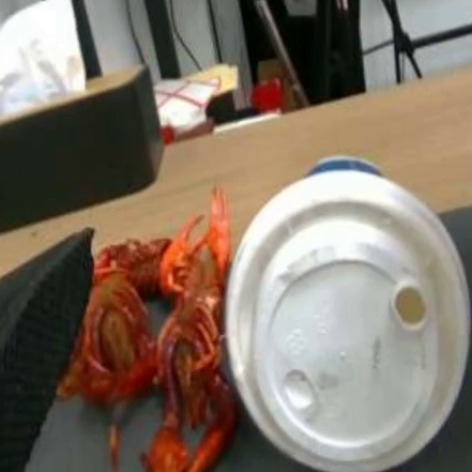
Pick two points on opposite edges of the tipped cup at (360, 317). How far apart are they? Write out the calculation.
Actual span ≈ 8.8 cm
Edges: (225, 317), (470, 317)
Span in pixels = 470 − 225 = 245 px
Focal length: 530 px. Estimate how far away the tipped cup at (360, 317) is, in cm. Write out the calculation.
Distance = focal length × actual span / span in pixels = 530 × 8.8 / 245 = 19.0 cm
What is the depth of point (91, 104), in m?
0.473
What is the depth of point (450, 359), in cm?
18.7
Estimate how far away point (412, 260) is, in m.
0.182
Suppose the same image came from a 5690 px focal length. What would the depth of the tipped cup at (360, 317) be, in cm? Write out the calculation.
Distance = focal length × actual span / span in pixels = 5690 × 8.8 / 245 = 204.4 cm
